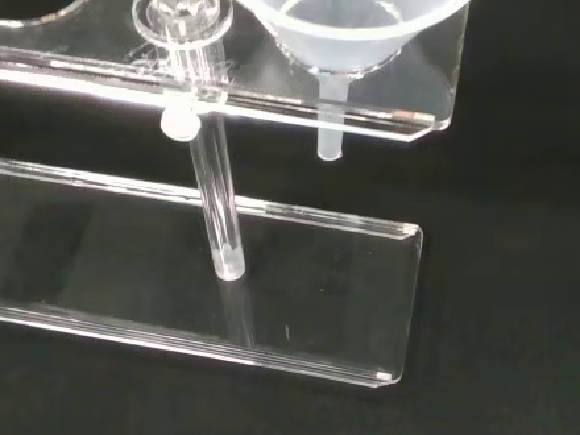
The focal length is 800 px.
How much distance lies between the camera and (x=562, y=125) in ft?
1.64

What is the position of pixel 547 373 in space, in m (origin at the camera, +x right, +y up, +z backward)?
(0.130, -0.079, -0.403)

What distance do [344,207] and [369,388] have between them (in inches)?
4.40

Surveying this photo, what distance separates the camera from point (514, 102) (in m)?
0.51

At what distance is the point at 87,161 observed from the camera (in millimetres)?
486

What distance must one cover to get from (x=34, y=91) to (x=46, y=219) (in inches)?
4.03

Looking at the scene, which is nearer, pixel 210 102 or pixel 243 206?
pixel 210 102

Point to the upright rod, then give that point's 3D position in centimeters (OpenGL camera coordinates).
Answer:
(208,121), at (-3.4, 4.0, -33.7)

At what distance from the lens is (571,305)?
0.42 metres

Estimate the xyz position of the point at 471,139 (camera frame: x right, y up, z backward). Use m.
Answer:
(0.112, 0.049, -0.494)

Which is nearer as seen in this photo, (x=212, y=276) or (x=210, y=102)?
(x=210, y=102)

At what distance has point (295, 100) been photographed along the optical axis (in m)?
0.27

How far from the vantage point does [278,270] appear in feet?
1.44

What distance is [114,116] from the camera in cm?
50.6

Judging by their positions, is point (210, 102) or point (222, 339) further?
point (222, 339)

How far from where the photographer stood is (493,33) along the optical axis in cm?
54.9

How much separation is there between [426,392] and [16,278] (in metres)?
0.22
